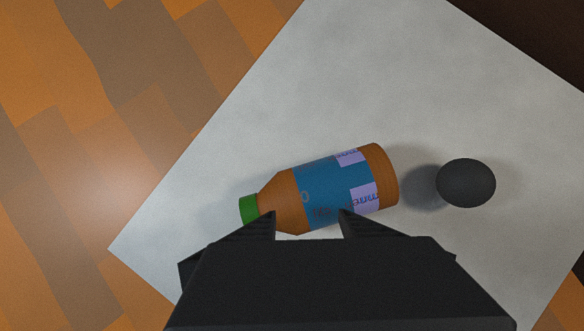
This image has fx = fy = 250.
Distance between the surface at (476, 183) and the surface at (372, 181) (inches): 3.1
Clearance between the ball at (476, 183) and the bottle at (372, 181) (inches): 1.6
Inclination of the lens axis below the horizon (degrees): 85
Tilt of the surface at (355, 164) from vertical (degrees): 59
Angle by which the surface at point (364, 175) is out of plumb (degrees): 81
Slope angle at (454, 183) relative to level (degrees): 52
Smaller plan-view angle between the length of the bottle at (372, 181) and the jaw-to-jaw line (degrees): 16
